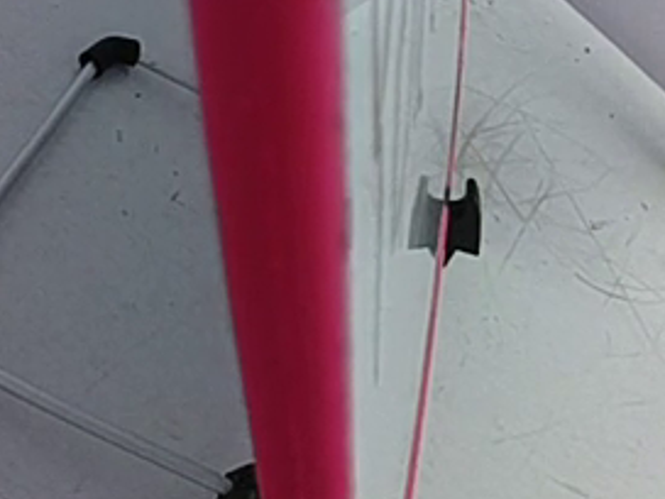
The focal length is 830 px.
Prompt: Work out how far the spot at <497, 289> is from the camera's viewpoint. Tell me briefly.
Response: About 14.2 inches from the camera.

Prompt: Work out how far the spot at <661, 409> is from the camera's viewpoint. Tell me briefly.
Response: About 14.9 inches from the camera.

Prompt: Work out how far the spot at <11, 497> is from the camera's viewpoint. Tell me briefly.
Response: About 7.7 inches from the camera.

Prompt: Work out how far the spot at <138, 84> is from the camera's viewpoint. Tell me briefly.
Response: About 12.4 inches from the camera.

Prompt: Work out how far the spot at <649, 23> is from the camera's viewpoint. Tell me briefly.
Response: About 26.9 inches from the camera.

Prompt: Work out how far the spot at <125, 128> is from the camera's viewpoint. Tell me briefly.
Response: About 11.7 inches from the camera.

Prompt: Let me know the depth of the spot at <587, 50>. Tell me briefly.
Response: The depth is 24.6 inches.

Prompt: Judging from the image, how far is the spot at <125, 128> from the spot at <649, 23>? Tell me briefly.
Response: Just about 21.6 inches.

